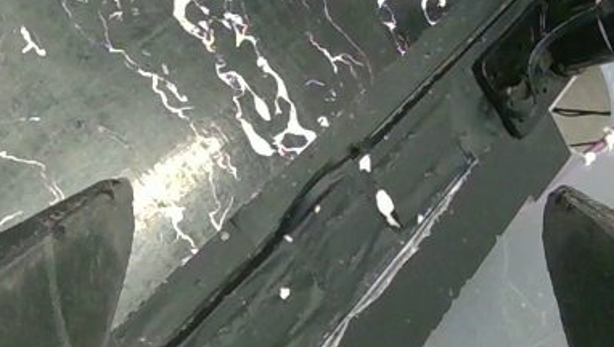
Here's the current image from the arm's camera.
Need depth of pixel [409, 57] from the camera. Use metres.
Looks like 0.469 metres.
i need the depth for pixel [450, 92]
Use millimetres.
I'd estimate 489 millimetres.
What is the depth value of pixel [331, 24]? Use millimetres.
Looks like 432 millimetres.
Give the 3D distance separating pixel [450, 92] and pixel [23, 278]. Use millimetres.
Approximately 419 millimetres.
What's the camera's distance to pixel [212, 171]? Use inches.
I'd estimate 14.9 inches.
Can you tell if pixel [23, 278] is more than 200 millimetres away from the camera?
No.
